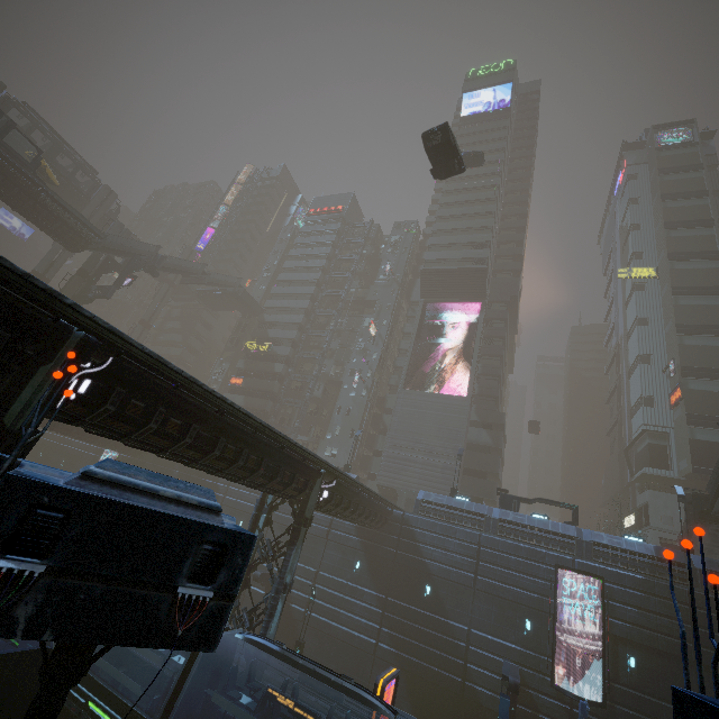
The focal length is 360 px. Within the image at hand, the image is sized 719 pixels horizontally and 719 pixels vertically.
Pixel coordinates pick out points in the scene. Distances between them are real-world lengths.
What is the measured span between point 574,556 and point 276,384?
40.6 m

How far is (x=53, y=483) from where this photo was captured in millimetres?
3459

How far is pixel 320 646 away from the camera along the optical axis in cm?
2680

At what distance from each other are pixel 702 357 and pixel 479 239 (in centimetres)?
3027

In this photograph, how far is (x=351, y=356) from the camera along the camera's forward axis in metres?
54.7

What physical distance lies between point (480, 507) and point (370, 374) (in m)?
26.7

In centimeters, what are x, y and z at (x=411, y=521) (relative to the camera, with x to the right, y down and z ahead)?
(417, 1295, 2867)

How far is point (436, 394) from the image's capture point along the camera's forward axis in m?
45.3

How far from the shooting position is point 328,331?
5584 cm

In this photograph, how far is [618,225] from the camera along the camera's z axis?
217 ft

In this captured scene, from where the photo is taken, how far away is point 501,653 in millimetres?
23047

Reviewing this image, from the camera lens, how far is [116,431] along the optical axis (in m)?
9.80

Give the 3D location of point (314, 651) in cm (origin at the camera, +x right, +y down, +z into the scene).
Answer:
(-339, 2174, 2681)

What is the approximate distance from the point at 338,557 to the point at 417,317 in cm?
3348

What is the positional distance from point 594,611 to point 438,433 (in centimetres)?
2210

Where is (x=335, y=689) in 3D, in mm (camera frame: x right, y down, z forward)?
(-787, 10748, 11719)

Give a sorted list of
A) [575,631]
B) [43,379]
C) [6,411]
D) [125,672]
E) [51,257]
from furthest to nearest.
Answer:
[51,257]
[575,631]
[125,672]
[43,379]
[6,411]

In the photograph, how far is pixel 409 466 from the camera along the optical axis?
4203 cm

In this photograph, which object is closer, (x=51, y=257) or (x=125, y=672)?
(x=125, y=672)

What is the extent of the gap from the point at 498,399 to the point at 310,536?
2866 centimetres

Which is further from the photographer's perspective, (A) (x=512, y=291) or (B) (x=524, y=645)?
(A) (x=512, y=291)

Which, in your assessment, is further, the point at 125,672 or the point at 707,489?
the point at 707,489

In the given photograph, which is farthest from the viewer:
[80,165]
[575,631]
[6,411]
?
[80,165]
